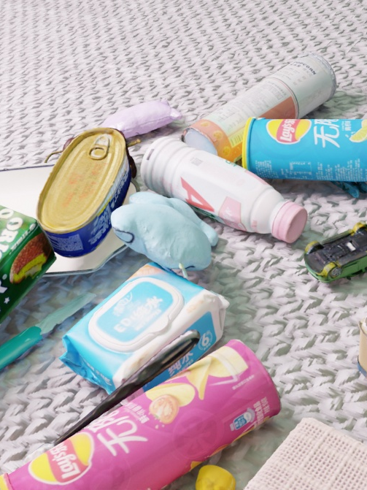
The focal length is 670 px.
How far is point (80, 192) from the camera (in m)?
0.688
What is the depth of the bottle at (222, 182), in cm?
73.8
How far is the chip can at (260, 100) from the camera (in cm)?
83.9
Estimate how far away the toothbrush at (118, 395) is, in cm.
52.9
